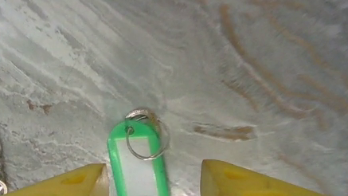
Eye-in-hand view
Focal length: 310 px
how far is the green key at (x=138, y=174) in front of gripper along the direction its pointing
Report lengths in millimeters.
27 millimeters
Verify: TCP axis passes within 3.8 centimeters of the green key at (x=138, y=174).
yep
